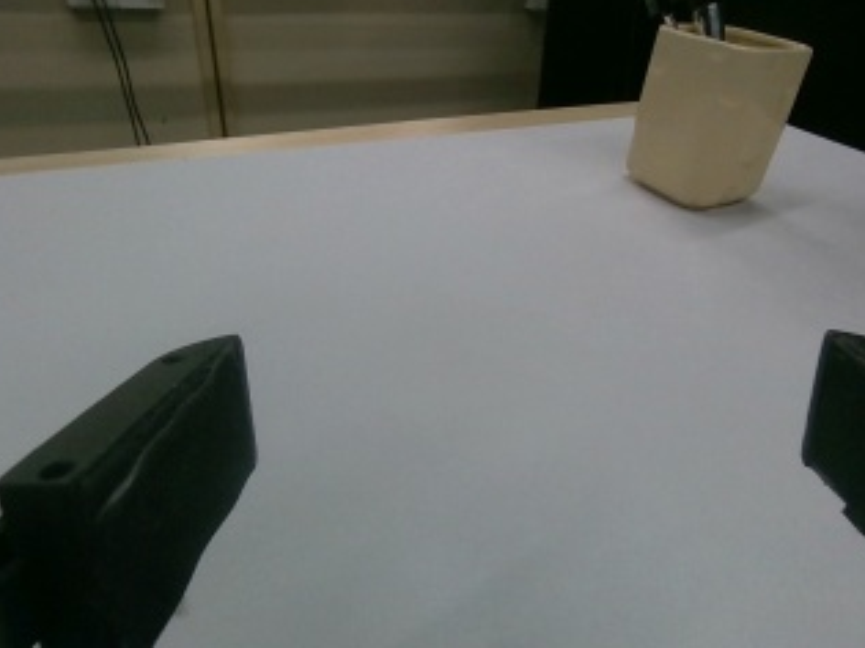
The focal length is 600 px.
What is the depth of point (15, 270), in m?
0.28
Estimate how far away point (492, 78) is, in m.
1.82
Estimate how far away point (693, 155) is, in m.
0.40
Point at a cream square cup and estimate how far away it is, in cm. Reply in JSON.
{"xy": [715, 119], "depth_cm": 38.3}
